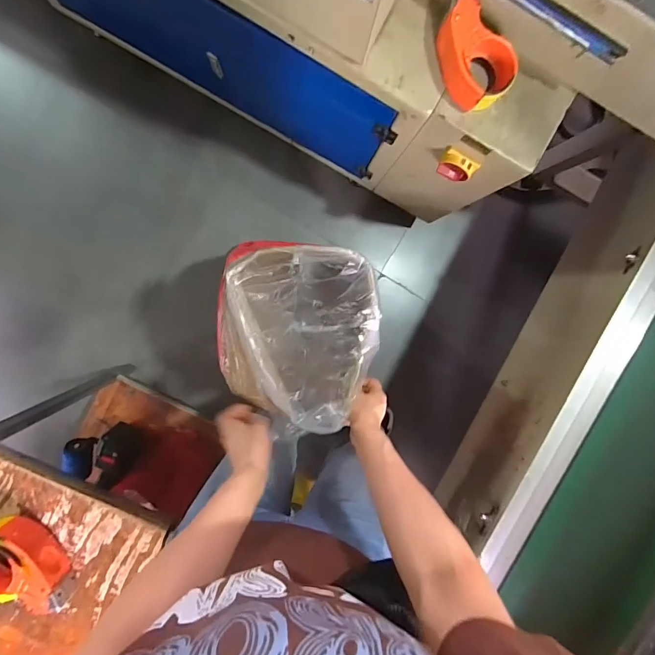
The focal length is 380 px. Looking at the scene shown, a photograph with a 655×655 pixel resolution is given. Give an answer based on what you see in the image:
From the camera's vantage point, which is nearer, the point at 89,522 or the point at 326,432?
the point at 326,432

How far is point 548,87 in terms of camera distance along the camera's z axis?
649 mm

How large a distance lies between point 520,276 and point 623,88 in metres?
0.819

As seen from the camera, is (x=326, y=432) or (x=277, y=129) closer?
(x=326, y=432)

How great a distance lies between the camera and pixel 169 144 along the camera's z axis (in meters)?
1.283

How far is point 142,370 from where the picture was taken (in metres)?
1.310

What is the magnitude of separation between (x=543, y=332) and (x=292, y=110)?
2.872 feet

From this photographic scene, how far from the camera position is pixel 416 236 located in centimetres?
129.7

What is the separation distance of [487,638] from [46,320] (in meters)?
1.631

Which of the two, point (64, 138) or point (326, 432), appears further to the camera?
point (64, 138)

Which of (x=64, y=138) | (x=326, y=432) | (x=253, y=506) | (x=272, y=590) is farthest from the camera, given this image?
(x=64, y=138)

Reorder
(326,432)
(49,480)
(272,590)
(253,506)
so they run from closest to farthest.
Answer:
(272,590) → (253,506) → (326,432) → (49,480)

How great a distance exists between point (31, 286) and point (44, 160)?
43.3 centimetres

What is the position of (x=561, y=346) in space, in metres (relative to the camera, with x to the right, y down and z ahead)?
(0.467, 0.039, 0.769)

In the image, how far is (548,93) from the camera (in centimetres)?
65.6

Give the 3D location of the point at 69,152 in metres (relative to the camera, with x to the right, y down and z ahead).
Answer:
(-0.846, -0.574, 1.256)

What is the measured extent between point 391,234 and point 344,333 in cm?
85.8

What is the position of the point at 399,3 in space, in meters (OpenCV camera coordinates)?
(0.113, -0.511, 0.613)

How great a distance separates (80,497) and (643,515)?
1096 millimetres

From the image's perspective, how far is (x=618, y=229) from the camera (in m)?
0.743

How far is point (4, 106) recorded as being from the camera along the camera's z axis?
3.803 ft

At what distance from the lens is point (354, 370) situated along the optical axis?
20.53 inches

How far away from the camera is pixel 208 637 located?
0.247m
